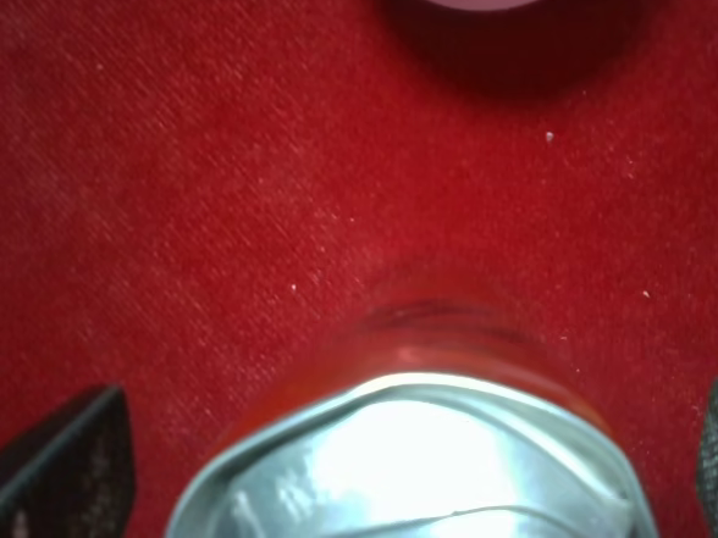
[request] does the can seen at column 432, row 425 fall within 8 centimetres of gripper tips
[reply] Yes.
